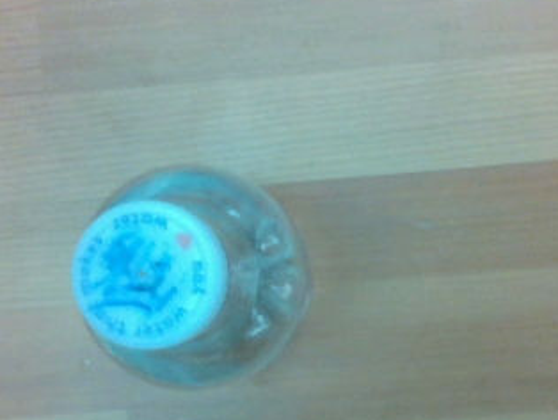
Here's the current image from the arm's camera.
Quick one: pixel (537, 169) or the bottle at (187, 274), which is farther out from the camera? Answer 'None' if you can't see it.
pixel (537, 169)
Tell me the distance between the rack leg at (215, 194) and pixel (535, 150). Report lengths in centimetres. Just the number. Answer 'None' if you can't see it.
None
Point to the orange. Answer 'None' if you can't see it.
None
